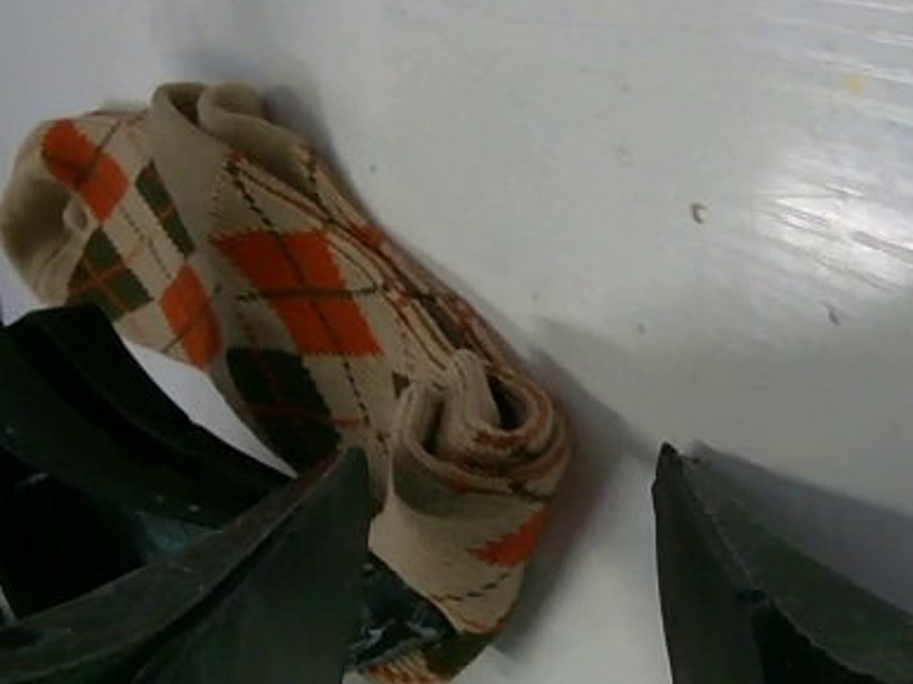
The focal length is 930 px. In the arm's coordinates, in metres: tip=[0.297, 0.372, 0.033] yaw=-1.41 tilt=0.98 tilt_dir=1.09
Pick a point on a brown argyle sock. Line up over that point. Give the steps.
Brown argyle sock: pixel (185, 215)
Going straight down, the gripper lands at: (546, 459)
Gap right in the image ≈ -0.125 m
Gap up in the image ≈ 0.023 m
Image right, in the arm's axes = (cos(yaw), sin(yaw)) = (cos(-1.41), sin(-1.41)) = (0.160, -0.987)
Image up, in the arm's axes = (-sin(yaw), cos(yaw)) = (0.987, 0.160)
Move = gap right * image right + gap up * image up = -0.125 * (0.160, -0.987) + 0.023 * (0.987, 0.160) = (0.003, 0.127) m
Goal = tip + move = (0.297, 0.372) + (0.003, 0.127) = (0.300, 0.499) m
Length of the move = sqrt(0.003^2 + 0.127^2) = 0.127 m
Already lined up (within 0.02 m)? 0.127 >= 0.02, so no
